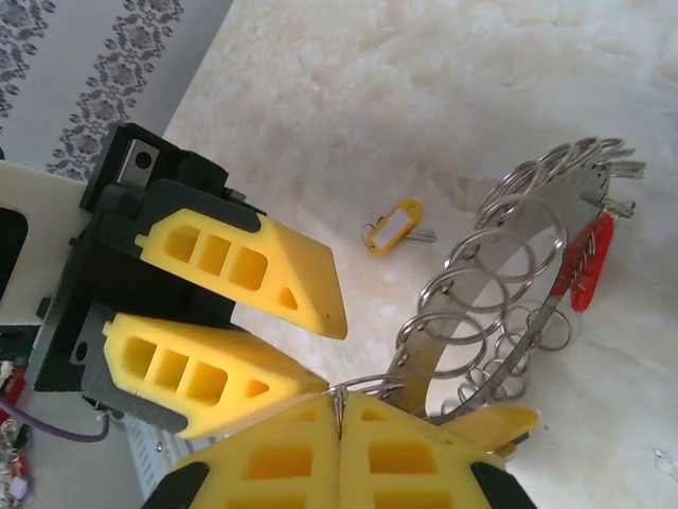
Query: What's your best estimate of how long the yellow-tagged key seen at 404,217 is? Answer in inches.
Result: About 1.9 inches.
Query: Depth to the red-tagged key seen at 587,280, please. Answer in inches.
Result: About 7.7 inches.
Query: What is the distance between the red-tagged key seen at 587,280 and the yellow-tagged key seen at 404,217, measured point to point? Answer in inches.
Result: About 4.9 inches.
